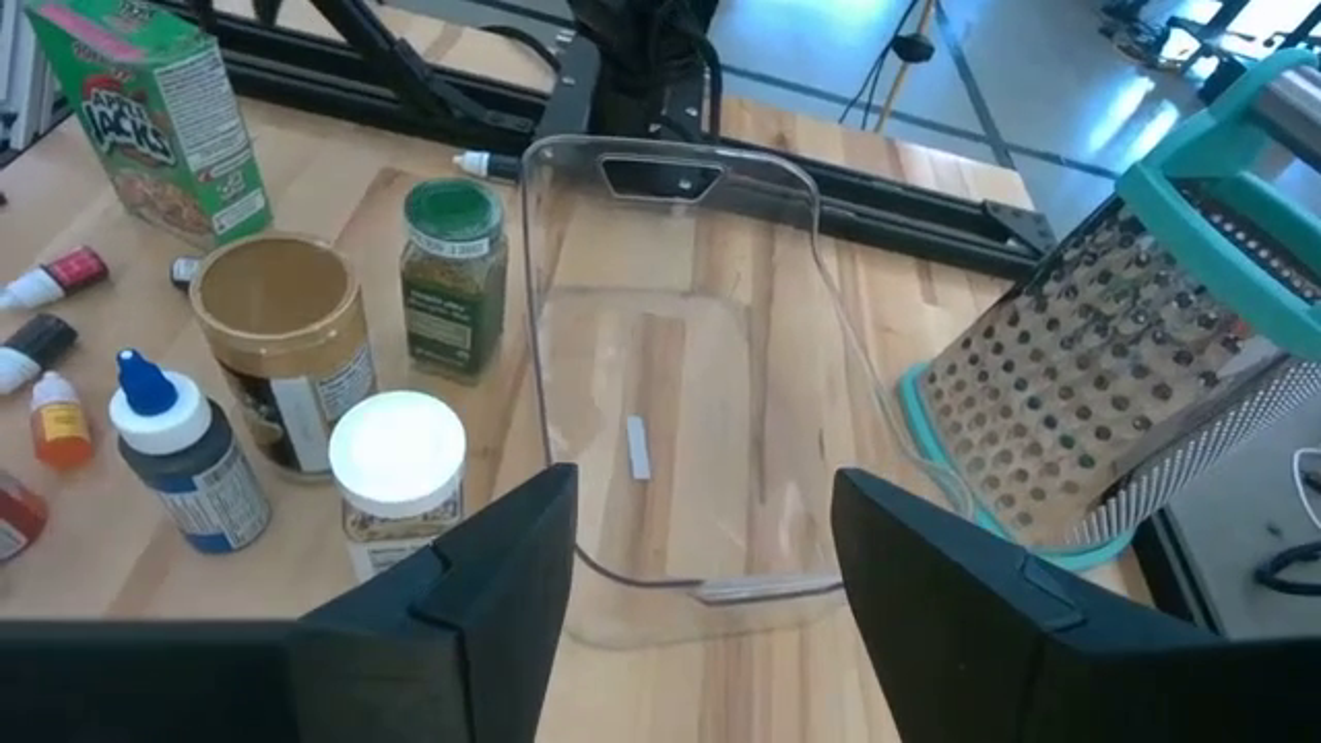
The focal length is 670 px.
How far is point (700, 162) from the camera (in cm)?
39.6
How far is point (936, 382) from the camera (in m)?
0.423
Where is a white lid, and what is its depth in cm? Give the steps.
Position in the image: (397, 436)
Opposite edges: (329, 454), (465, 454)
Span in pixels = 465 - 329 = 136 px
True span ≈ 4.4 cm
Depth = focal length × true span / span in pixels = 670 × 4.4 / 136 = 21.7 cm
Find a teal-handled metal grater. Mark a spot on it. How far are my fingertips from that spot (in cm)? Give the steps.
Where the fingertips would meet: at (720, 489), depth ≈ 10.9 cm
Teal-handled metal grater: at (1140, 358), depth ≈ 30.8 cm
Forward = object depth - fingertip depth = 30.8 - 10.9 = 19.9 cm
Right of the fingertips ≈ 21.4 cm
Down from the fingertips ≈ -2.6 cm
Straight-line distance = √(forward² + right² + down²) = √(19.9² + 21.4² + (-2.6)²) = 29.3 cm
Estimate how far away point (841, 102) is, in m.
2.585
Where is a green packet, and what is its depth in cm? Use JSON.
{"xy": [135, 60], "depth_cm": 31.0}
